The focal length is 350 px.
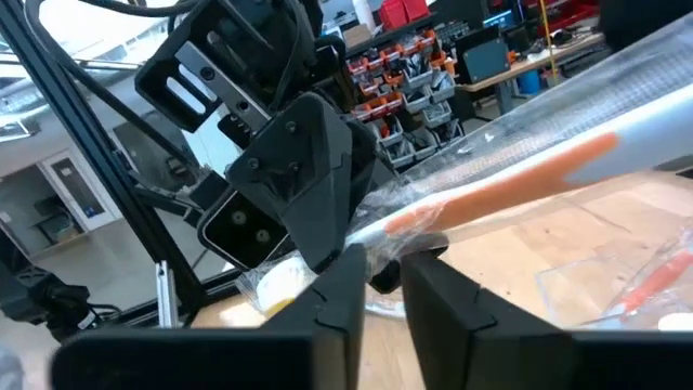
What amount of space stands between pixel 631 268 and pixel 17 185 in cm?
469.8

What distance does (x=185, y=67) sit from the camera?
0.511 feet

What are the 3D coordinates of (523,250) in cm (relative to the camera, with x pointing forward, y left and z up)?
(41.8, -21.0, -6.5)

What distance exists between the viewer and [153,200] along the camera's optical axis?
21.65 inches

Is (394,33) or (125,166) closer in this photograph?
(125,166)

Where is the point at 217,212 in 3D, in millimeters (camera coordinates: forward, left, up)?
(204, 76, -9)

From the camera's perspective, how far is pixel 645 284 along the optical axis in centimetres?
21.3

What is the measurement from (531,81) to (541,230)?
3.138 m

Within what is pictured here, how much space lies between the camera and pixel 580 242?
392 mm

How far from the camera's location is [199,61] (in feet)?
0.510

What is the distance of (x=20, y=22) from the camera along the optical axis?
466 mm

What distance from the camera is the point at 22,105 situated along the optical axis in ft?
10.857

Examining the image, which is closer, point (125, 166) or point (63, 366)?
point (63, 366)

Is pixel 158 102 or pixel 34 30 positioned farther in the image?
pixel 34 30

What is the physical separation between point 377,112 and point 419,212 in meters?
2.113

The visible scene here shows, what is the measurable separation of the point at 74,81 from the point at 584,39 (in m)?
2.313

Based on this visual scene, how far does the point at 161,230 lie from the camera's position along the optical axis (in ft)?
1.887

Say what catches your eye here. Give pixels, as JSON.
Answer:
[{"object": "clear wrapper", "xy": [520, 172]}]
